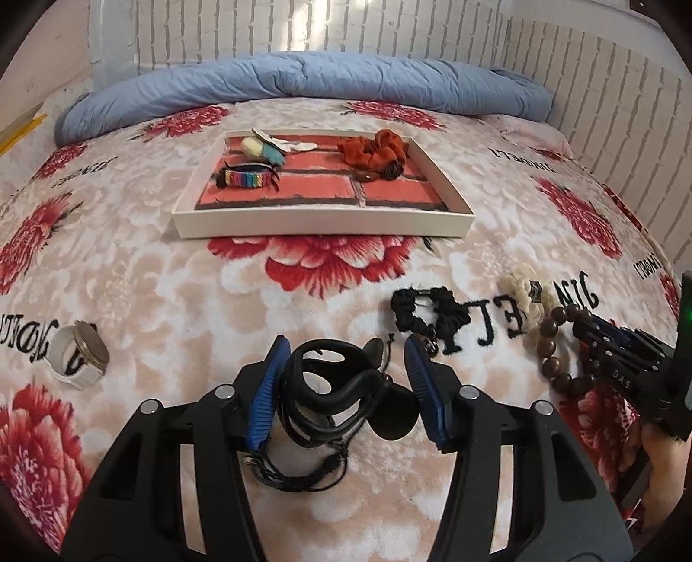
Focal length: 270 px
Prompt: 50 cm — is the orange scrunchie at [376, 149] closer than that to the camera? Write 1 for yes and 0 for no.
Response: 1

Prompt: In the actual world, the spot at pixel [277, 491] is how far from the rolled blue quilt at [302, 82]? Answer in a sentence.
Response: A straight line from the spot at pixel [277, 491] to the rolled blue quilt at [302, 82] would be 88.1 cm long.

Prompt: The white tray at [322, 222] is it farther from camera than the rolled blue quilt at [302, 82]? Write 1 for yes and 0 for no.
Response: 0

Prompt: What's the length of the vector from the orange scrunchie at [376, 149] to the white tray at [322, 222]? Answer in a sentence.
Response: The distance from the orange scrunchie at [376, 149] to the white tray at [322, 222] is 19.1 cm.

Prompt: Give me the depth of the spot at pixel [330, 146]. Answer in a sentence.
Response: From the viewpoint of this photo, the spot at pixel [330, 146] is 41.7 cm away.

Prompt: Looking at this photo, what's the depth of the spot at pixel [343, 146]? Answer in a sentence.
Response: The spot at pixel [343, 146] appears at a camera distance of 36.9 cm.

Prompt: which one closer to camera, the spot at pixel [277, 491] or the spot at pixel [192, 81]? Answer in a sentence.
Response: In the depth comparison of the spot at pixel [277, 491] and the spot at pixel [192, 81], the closer one is the spot at pixel [277, 491].

